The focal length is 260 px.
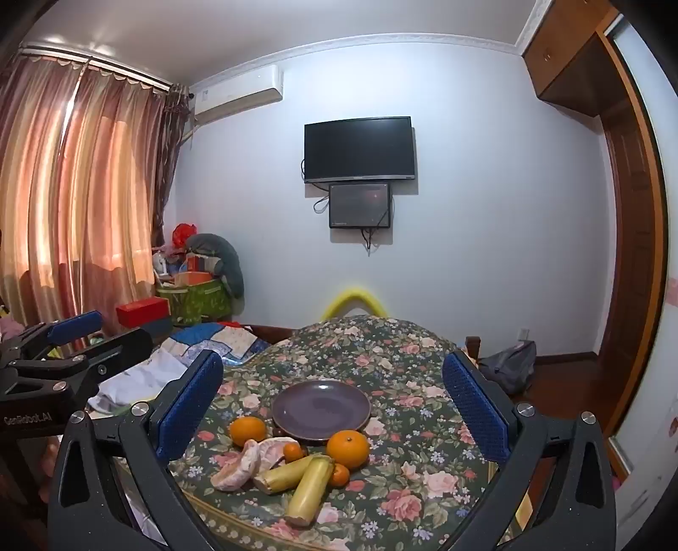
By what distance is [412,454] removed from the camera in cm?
35.6

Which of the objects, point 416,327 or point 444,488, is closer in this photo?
point 444,488

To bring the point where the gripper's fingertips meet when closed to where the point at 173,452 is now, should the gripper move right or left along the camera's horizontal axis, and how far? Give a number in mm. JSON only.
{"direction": "left", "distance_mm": 55}

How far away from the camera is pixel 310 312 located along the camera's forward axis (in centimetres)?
187.0

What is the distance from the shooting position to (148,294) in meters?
1.576

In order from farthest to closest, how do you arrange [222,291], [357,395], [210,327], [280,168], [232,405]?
[222,291] > [280,168] > [210,327] > [357,395] > [232,405]

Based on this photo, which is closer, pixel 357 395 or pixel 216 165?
pixel 357 395

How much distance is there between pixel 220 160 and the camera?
6.122 ft

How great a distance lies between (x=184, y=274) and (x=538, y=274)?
8.005 feet

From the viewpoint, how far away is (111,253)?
4.539 feet

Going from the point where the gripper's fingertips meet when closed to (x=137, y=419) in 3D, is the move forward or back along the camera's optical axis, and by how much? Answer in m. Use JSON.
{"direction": "back", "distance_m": 0.071}

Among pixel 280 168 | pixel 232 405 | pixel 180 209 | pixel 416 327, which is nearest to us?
pixel 232 405

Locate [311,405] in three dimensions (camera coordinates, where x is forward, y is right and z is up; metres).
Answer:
(0.500, -0.041, -0.257)

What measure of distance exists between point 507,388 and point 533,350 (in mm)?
329

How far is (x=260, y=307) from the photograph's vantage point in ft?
6.467

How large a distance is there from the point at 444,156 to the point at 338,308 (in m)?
1.245

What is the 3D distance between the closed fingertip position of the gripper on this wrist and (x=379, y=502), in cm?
30.0

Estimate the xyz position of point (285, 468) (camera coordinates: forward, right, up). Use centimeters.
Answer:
(29.7, -6.4, -26.2)

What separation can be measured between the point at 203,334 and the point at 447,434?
1.152 metres

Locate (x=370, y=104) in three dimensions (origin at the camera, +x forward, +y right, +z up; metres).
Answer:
(1.494, 0.269, 1.216)

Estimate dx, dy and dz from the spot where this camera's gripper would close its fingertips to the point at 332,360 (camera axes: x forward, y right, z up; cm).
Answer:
(60.3, 0.3, -19.1)

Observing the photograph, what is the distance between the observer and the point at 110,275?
1.381 meters

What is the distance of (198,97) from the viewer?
168.4 cm

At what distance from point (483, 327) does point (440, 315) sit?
335mm

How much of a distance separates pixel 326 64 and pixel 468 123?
1142 millimetres

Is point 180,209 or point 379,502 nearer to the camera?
point 379,502

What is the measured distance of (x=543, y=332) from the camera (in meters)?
1.444
